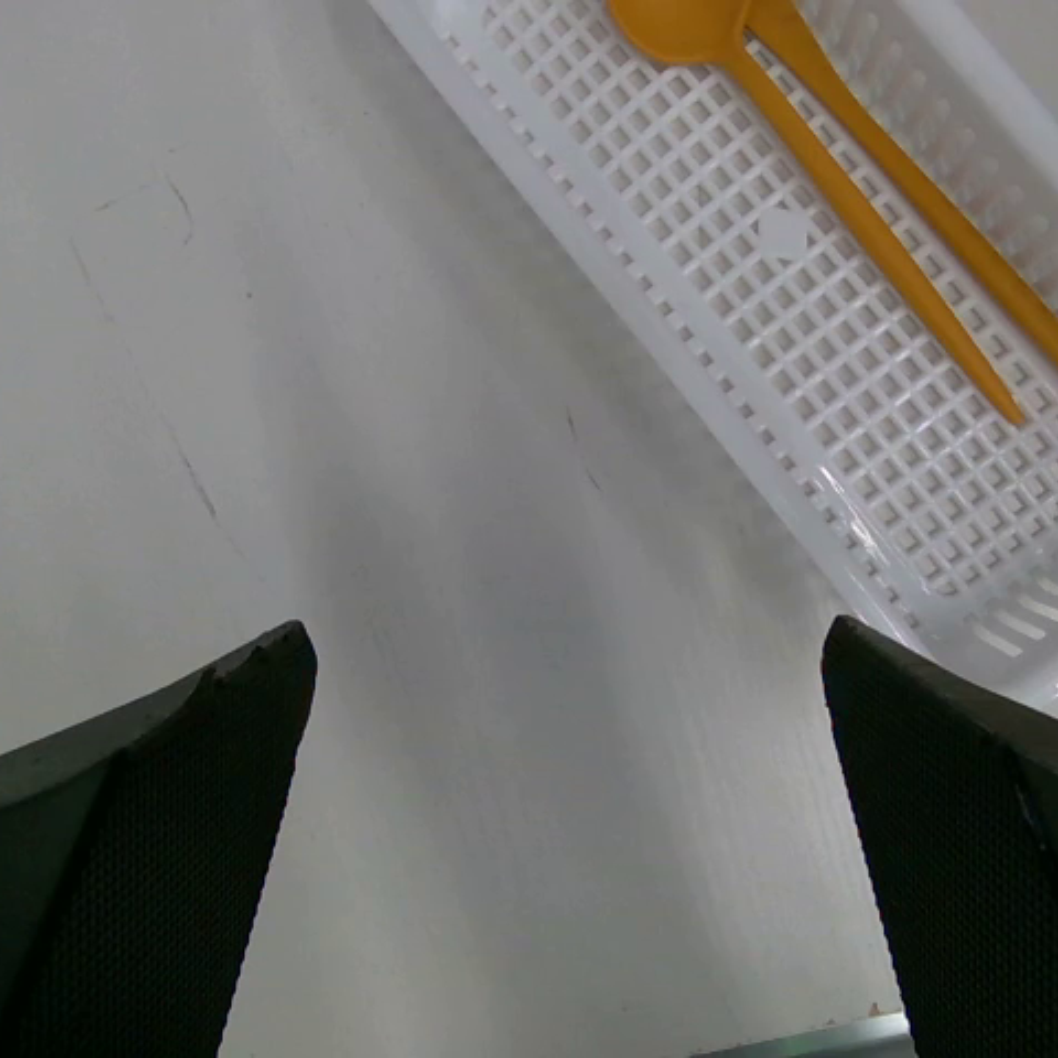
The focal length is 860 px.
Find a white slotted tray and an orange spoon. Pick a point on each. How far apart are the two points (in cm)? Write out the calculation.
White slotted tray: pixel (1019, 552), depth ≈ 23.9 cm
Orange spoon: pixel (715, 42), depth ≈ 24.5 cm
Offset across the image ≈ 16.8 cm
Depth offset = 24.5 - 23.9 = 0.6 cm
Total distance = sqrt(offset across the image^2 + depth offset^2) = sqrt(16.8^2 + 0.6^2) = 16.8 cm
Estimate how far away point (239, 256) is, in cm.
27.3
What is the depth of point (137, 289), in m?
0.279
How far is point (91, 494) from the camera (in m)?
0.284
